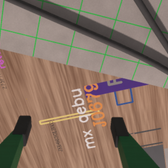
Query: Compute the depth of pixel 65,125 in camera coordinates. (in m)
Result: 0.236 meters
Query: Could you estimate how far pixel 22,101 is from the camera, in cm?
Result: 22.3 centimeters
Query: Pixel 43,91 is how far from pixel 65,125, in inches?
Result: 1.9 inches
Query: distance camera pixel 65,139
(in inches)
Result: 9.6 inches
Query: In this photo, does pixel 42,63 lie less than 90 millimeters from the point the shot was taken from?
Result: no
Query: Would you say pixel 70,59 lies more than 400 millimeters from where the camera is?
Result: no
